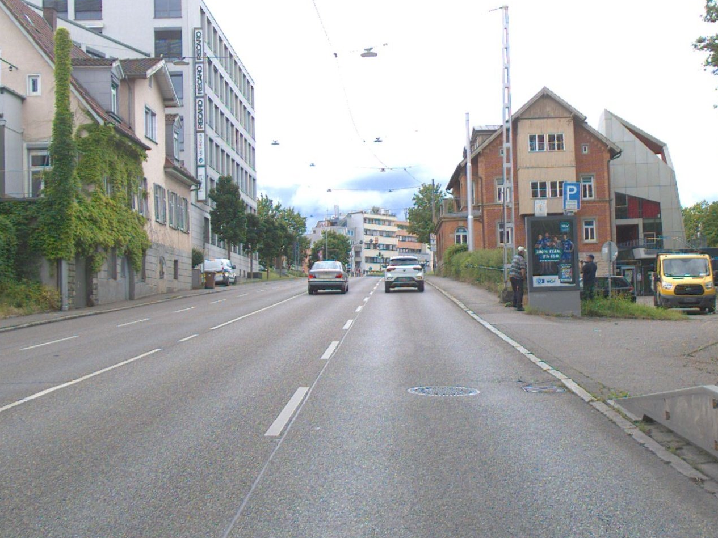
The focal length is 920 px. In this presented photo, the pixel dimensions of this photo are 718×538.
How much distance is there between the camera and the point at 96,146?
36.8 meters

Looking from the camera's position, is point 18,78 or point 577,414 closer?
point 577,414

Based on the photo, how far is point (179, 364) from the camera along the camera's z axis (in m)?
13.6

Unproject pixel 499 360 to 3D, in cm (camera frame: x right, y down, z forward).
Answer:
(214, 133, 1385)

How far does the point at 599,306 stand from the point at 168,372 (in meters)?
15.9

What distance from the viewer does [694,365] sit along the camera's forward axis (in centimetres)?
1277

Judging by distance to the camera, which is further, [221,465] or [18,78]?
[18,78]

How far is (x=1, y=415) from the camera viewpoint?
947cm

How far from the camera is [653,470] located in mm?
6676

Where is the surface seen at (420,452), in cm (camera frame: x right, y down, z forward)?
(49, 139, 728)

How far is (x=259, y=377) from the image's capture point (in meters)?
11.9

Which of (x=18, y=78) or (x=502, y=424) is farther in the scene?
(x=18, y=78)

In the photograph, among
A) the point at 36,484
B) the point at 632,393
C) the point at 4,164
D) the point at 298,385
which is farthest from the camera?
the point at 4,164

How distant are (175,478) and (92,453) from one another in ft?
3.93

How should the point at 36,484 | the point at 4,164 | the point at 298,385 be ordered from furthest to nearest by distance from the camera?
the point at 4,164 > the point at 298,385 > the point at 36,484

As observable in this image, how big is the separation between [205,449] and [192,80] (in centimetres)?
7001

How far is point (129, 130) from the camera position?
42141mm

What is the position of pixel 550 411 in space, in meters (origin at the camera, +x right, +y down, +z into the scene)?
(1.94, 1.38, 9.18)

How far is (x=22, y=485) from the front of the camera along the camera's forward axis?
6.49m

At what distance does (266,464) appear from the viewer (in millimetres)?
7047

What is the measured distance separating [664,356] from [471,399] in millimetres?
5063

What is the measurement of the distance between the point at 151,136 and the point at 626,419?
39.7m

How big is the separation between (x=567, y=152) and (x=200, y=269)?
31.2 m
